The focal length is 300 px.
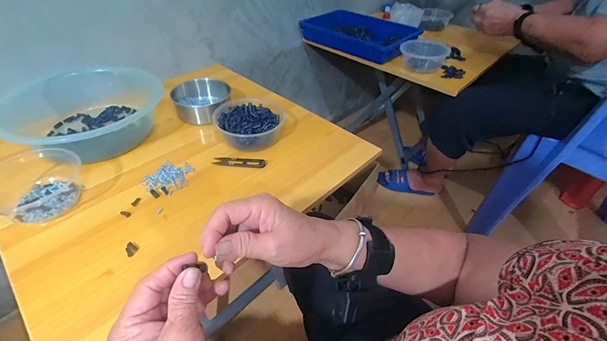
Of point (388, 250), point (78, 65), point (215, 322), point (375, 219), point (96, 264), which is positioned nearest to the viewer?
point (388, 250)

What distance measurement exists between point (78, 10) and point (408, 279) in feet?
2.50

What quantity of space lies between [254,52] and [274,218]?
30.95 inches

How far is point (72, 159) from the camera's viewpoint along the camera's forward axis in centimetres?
49.0

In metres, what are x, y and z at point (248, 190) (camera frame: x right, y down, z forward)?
(-0.094, 0.034, 0.519)

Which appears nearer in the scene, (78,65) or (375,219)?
(78,65)

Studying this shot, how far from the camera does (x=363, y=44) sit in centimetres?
81.1

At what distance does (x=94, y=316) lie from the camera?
1.183 feet

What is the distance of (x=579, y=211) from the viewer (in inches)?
39.61

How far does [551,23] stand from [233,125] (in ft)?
2.00

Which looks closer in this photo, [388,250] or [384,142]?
[388,250]

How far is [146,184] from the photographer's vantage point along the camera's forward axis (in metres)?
0.52

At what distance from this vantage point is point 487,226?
3.096ft

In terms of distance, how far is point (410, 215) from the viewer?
42.27 inches

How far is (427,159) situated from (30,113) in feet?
3.75

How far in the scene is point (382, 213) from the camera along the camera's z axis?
103.2cm

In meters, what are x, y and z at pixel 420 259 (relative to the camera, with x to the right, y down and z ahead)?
(0.121, 0.092, 0.313)

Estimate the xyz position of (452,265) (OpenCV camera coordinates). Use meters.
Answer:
(0.158, 0.101, 0.321)

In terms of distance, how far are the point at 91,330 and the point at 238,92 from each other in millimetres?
562

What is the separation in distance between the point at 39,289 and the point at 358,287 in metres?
0.39

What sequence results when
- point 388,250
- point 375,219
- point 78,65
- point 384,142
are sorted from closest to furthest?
point 388,250 → point 78,65 → point 375,219 → point 384,142

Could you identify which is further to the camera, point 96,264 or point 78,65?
point 78,65

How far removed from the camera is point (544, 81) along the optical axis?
0.67 meters
